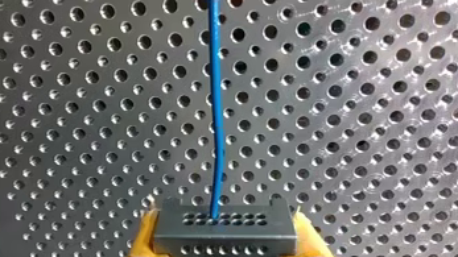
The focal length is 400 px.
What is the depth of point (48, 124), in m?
0.289
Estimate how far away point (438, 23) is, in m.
0.238
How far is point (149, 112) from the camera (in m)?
0.278
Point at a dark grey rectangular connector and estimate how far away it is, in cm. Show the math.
Pixel: (243, 239)
Edge pixels: (155, 232), (294, 232)
Size in the image = 294 − 155 = 139 px
Actual size ≈ 4.1 cm
Distance from the camera = focal length × actual size ÷ size in the image = 400 × 4.1 ÷ 139 = 11.8 cm
